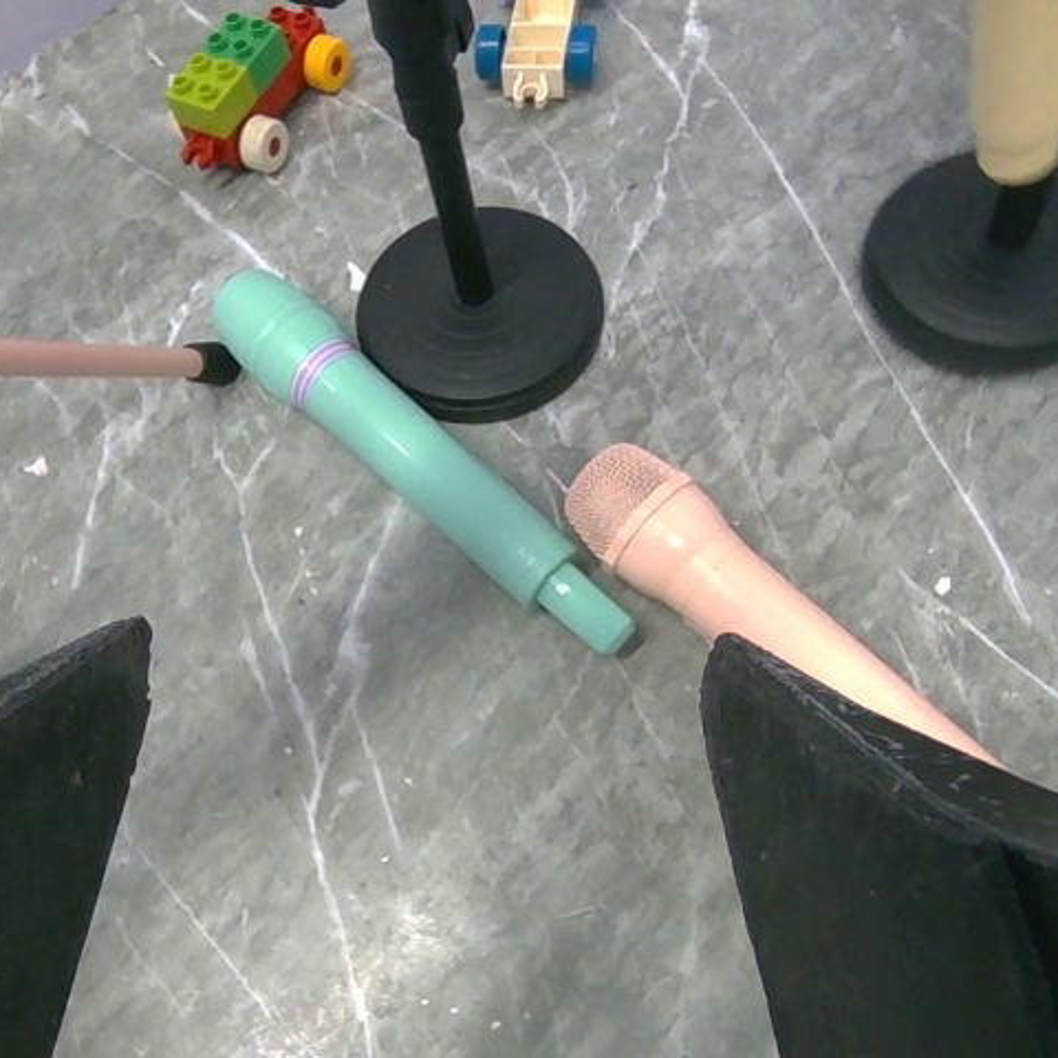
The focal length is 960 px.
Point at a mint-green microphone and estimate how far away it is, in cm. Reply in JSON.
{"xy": [281, 331], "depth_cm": 41.2}
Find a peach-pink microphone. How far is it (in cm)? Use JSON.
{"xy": [649, 523], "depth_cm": 34.9}
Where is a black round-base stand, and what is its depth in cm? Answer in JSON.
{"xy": [488, 358], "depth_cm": 42.1}
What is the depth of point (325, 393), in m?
0.403
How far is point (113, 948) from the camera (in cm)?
35.2
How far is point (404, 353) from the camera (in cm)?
42.8
